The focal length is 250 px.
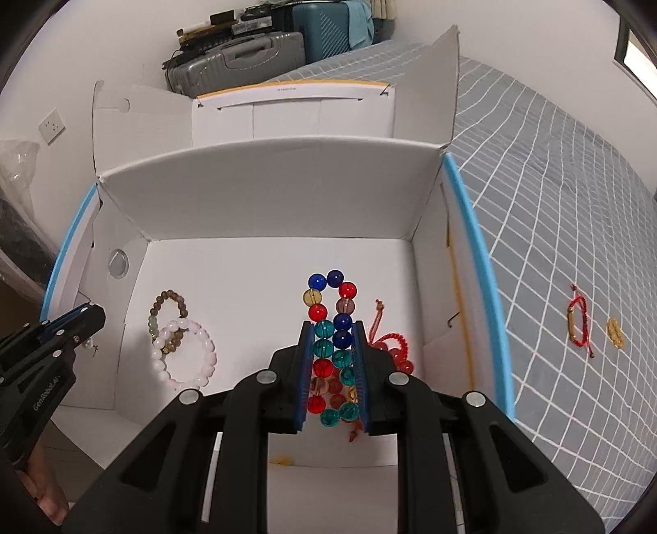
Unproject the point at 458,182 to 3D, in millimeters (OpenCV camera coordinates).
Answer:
(81, -57, 146)

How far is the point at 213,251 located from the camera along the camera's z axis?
0.849 ft

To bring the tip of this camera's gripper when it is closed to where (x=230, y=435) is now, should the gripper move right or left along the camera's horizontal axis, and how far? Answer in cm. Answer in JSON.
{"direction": "left", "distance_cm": 2.8}

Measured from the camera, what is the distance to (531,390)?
0.178 meters

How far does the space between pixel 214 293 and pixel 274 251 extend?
0.076 m

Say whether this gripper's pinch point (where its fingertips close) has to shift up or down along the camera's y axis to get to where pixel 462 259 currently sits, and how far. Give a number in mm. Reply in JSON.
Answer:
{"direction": "up", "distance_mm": 42}

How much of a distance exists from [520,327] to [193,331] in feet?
1.103

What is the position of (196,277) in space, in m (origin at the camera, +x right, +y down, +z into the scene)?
(-0.149, 0.010, 0.243)

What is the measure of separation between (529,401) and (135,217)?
47.6 centimetres

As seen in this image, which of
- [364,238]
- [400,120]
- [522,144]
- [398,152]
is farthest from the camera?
[522,144]

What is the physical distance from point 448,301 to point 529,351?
14.9 cm

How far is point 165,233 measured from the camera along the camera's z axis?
10.06 inches

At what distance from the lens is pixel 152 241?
266 mm

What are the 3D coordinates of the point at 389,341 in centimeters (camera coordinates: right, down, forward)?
(4.8, 6.4, 21.2)

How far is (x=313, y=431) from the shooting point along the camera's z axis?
6.95 inches

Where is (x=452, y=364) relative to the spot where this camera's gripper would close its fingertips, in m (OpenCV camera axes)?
(0.077, 0.028, 0.017)

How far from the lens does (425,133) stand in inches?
8.22

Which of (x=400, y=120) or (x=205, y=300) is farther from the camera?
(x=400, y=120)

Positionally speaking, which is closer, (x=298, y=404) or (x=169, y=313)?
(x=298, y=404)

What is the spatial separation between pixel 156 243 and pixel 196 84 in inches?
21.24

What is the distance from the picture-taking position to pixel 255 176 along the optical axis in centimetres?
19.1

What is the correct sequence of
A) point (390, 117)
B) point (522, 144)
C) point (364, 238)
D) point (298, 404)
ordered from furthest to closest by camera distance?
point (522, 144) > point (390, 117) > point (364, 238) > point (298, 404)

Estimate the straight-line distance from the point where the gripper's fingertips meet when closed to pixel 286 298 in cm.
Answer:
11.4

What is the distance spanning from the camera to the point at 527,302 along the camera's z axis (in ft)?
0.751

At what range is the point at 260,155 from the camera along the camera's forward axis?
0.569 ft

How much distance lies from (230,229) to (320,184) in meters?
0.117

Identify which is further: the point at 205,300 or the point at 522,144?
the point at 522,144
